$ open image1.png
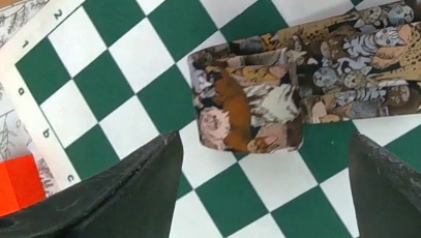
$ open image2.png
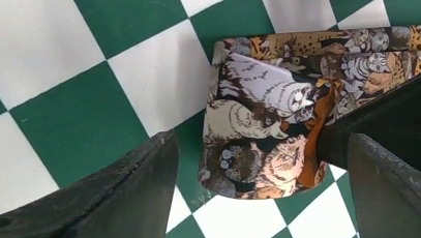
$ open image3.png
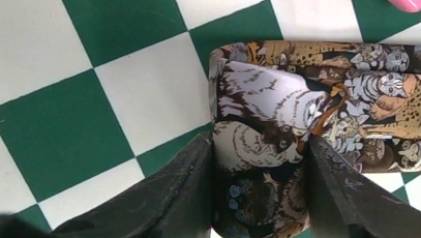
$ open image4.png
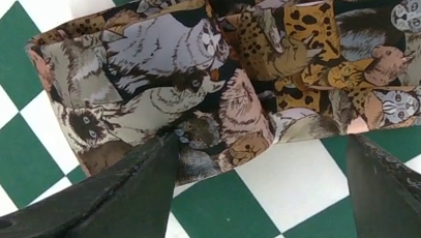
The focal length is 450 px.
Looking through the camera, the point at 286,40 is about 0.151 m away.
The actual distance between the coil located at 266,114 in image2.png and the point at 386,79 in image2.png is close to 0.095 m.
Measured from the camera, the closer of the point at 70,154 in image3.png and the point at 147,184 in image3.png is the point at 147,184 in image3.png.
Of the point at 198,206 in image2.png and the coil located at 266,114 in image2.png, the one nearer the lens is the coil located at 266,114 in image2.png.
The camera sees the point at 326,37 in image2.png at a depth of 0.213 m.
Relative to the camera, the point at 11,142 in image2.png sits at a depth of 0.160 m.
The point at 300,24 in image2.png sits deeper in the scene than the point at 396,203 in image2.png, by 0.118 m.
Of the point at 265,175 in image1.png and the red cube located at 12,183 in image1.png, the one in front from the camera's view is the point at 265,175 in image1.png.
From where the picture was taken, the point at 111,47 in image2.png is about 0.170 m away.
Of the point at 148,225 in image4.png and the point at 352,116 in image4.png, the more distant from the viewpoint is the point at 352,116 in image4.png.
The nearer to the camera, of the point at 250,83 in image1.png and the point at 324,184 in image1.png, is the point at 250,83 in image1.png.
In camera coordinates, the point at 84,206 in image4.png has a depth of 0.088 m.
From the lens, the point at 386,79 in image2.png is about 0.222 m away.
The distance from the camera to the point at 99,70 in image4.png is 0.143 m.
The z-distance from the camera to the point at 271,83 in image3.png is 0.120 m.
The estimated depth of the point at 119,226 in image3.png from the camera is 0.075 m.
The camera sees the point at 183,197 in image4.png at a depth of 0.199 m.
